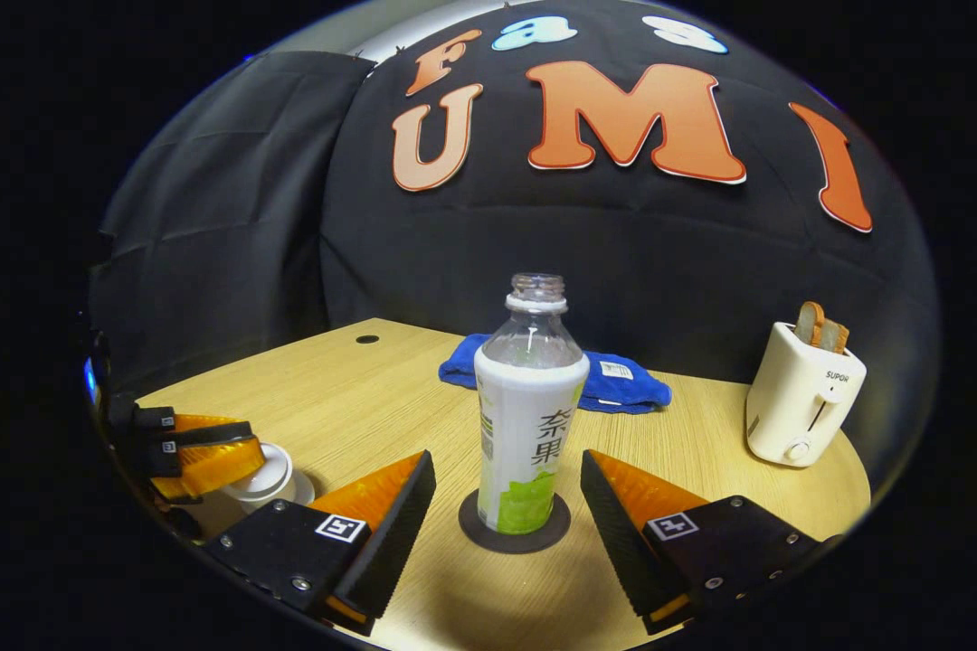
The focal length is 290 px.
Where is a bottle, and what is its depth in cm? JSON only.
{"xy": [532, 364], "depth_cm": 12.6}
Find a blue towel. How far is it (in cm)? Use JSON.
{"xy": [621, 390], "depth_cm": 40.5}
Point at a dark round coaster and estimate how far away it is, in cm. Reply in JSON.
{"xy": [496, 541], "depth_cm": 17.3}
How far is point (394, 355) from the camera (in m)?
0.56
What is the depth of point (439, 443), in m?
0.31
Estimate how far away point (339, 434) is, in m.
0.31
